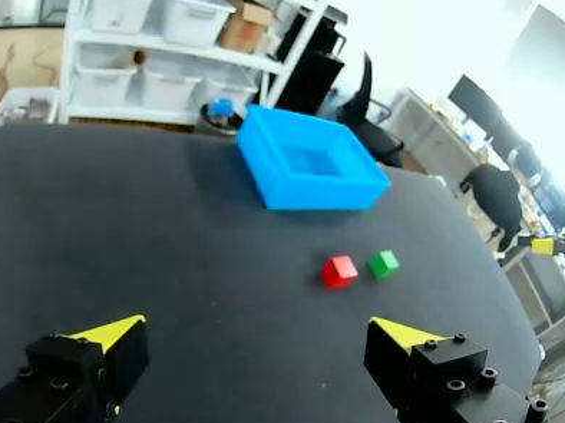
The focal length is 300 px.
Measured in 3D, the distance from pixel column 221, row 362 to pixel column 210, row 85 is one hundred forty-five centimetres.
As the crow flies, pixel column 476, row 251 to pixel column 188, row 70 is one hundred fifty-three centimetres.
Measured from the camera, pixel column 445, row 324 is forty-four centimetres away.
Along the camera's viewing axis, pixel column 210, row 85 is one hundred forty-three centimetres out.
